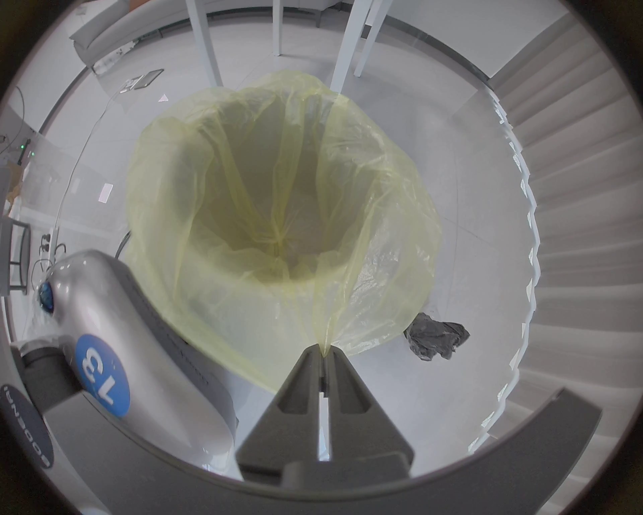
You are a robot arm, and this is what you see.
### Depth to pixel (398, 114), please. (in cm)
46.0 cm

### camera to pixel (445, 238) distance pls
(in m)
0.434 m

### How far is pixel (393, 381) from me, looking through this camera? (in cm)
38.5 cm

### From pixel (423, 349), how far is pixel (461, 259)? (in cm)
32.5 cm

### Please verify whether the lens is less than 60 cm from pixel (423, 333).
yes

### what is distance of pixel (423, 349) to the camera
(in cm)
28.7 cm

